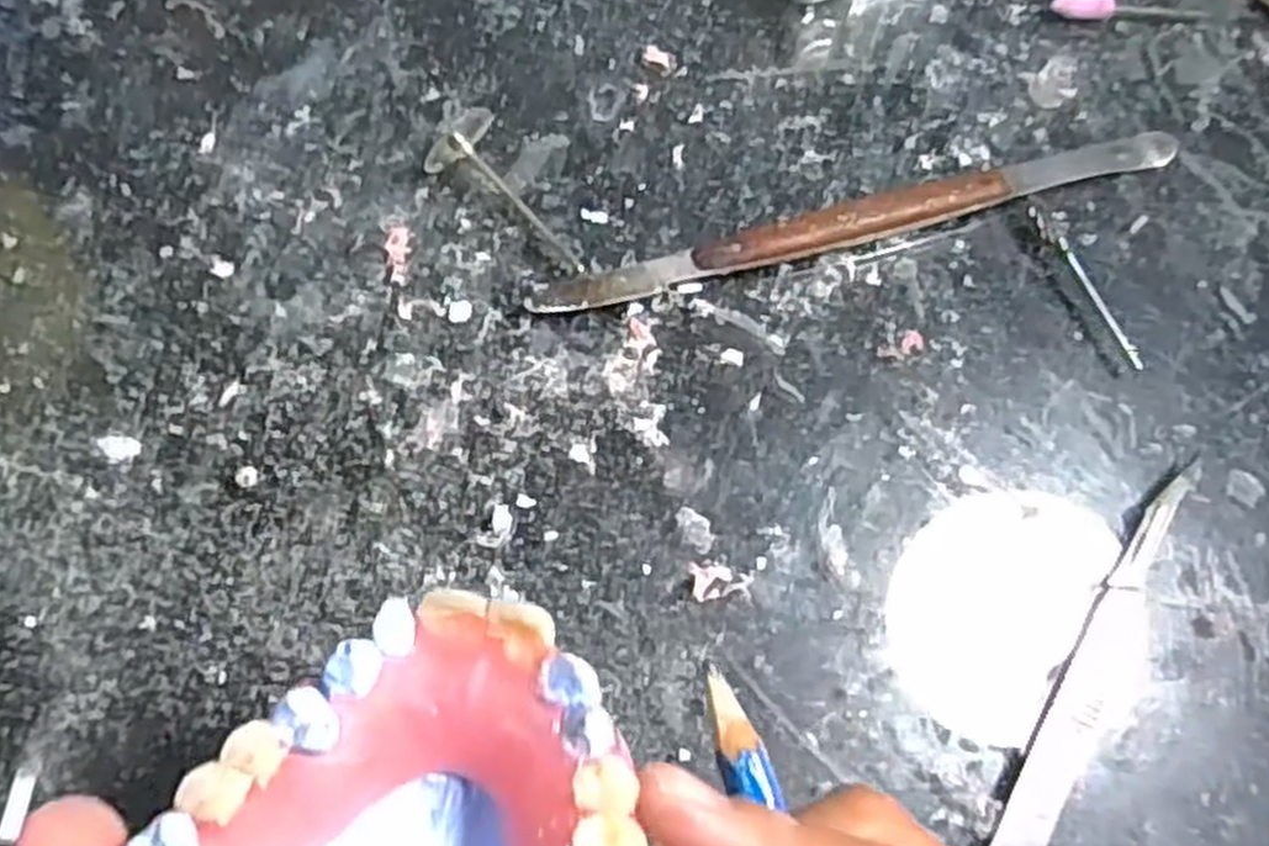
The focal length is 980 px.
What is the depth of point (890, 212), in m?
0.247
